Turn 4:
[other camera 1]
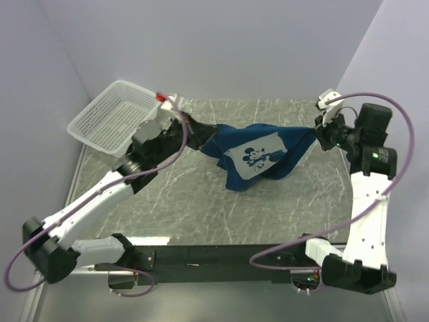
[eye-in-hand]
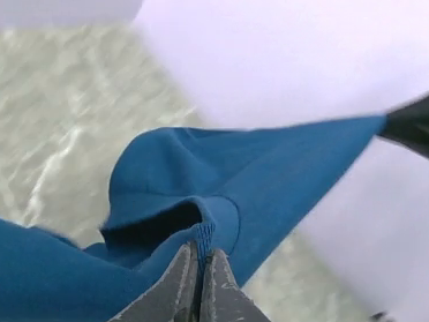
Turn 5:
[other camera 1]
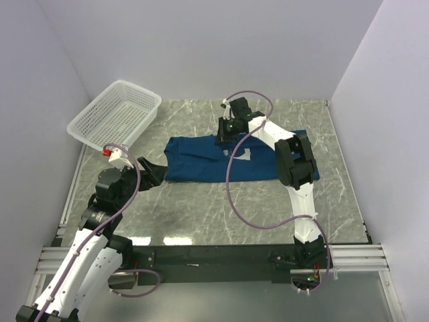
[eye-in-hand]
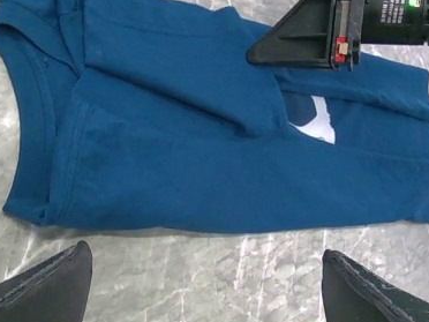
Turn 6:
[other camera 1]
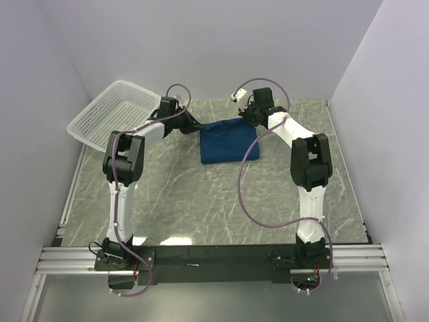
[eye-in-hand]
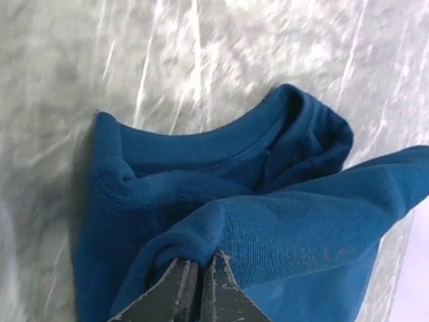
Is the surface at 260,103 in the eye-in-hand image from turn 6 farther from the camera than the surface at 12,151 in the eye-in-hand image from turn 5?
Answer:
No
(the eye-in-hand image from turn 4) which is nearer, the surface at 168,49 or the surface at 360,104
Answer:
The surface at 360,104
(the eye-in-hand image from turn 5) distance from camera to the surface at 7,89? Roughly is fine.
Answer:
324 mm
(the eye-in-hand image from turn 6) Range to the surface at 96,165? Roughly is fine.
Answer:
169 mm
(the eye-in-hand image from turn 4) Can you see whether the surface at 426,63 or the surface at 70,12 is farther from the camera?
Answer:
The surface at 70,12
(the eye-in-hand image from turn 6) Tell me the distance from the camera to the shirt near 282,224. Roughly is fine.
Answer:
164 mm
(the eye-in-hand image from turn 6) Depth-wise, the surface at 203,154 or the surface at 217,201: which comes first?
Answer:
The surface at 217,201
